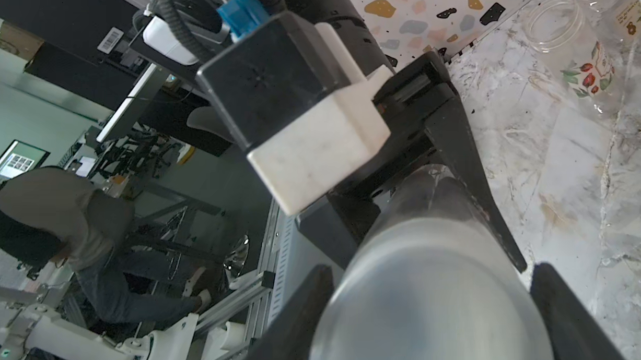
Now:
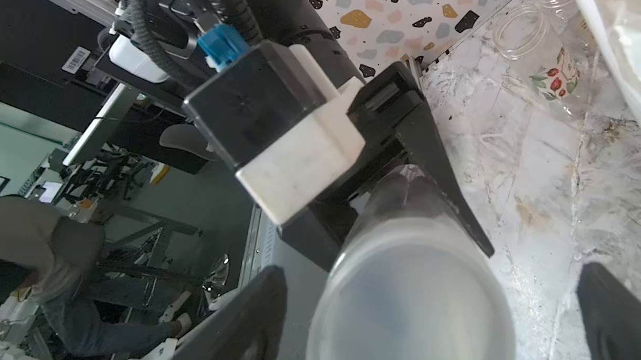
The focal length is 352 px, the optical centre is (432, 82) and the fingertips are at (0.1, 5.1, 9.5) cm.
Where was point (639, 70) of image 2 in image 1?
out of view
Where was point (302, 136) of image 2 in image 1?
[321, 119]
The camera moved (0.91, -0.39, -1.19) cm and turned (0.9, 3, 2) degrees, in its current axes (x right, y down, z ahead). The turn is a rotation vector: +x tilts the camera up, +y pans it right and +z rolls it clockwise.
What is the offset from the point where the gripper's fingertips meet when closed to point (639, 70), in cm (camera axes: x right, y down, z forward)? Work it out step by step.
Same point in image 1: out of view, so can't triangulate
Depth ≈ 13.4 cm
Right of the camera = (x − centre x) × depth ÷ focal length = (639 − 432) × 13.4 ÷ 352 = 7.9 cm
Down from the camera = (y − centre y) × depth ÷ focal length = (70 − 82) × 13.4 ÷ 352 = -0.5 cm
From the fingertips = (right, down, depth) − fingertips = (7.9, -0.5, 13.4) − (0.1, 5.1, 9.5) = (7.8, -5.6, 3.9) cm
If I closed now, would that point be between the fingertips? no
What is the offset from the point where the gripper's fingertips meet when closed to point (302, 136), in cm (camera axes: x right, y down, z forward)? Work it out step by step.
Same point in image 1: (321, 119)
Lens distortion: small
With the camera's turn undone = (321, 119) rotated by (-0.9, -3, -2) degrees = (302, 130)
Shift in y = 130 − 136 = -6 px, too small to triangulate
Depth ≈ 9.8 cm
Right of the camera = (x − centre x) × depth ÷ focal length = (302 − 432) × 9.8 ÷ 352 = -3.6 cm
Down from the camera = (y − centre y) × depth ÷ focal length = (136 − 82) × 9.8 ÷ 352 = 1.5 cm
From the fingertips = (right, down, depth) − fingertips = (-3.6, 1.5, 9.8) − (0.1, 5.1, 9.5) = (-3.7, -3.6, 0.3) cm
If I closed now, would that point be between the fingertips? no
